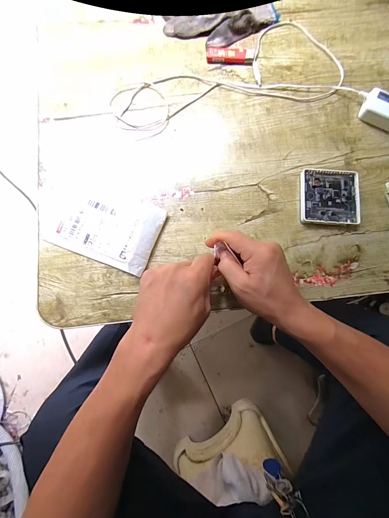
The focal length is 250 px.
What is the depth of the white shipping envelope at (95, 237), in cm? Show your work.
Edges: (40, 198), (155, 243)
Real size ≈ 18.5 cm
Size in the image = √((155 − 40)² + (243 − 198)²) = 123 px
Distance from the camera = focal length × real size ÷ size in the image = 250 × 18.5 ÷ 123 = 37.6 cm
